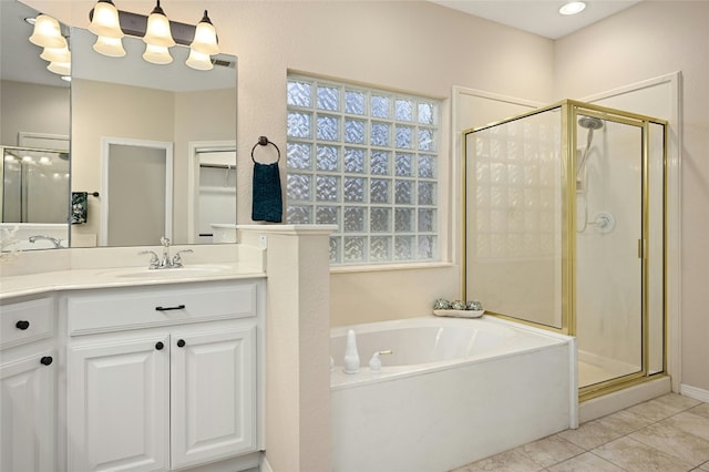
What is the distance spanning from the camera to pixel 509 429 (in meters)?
2.05

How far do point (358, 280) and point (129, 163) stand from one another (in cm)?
144

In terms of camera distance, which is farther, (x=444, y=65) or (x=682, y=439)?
(x=444, y=65)

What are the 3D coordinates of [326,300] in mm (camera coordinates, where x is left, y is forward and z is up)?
(104, 1535, -240)

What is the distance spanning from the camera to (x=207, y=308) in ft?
5.62

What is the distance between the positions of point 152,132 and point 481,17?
8.00 ft

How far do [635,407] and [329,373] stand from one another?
2.10 m

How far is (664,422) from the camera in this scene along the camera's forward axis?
7.61ft

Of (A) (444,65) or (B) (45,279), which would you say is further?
(A) (444,65)

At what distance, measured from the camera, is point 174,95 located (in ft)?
7.23

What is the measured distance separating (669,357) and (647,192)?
3.61ft

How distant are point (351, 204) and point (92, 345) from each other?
1.64 m

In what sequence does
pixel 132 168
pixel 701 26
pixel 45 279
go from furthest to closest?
pixel 701 26, pixel 132 168, pixel 45 279

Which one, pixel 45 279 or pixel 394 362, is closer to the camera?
pixel 45 279

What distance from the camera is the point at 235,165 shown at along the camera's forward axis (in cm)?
228

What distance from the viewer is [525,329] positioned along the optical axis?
253 cm

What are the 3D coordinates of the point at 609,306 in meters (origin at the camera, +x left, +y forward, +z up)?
(-1.70, 2.77, -0.47)

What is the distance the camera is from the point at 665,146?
2.73 metres

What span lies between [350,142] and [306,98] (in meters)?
0.39

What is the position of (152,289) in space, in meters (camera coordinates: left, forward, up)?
(0.78, 1.61, -0.21)

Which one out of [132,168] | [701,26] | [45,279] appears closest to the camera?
[45,279]

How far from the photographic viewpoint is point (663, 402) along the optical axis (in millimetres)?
2582

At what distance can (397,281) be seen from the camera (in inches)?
109
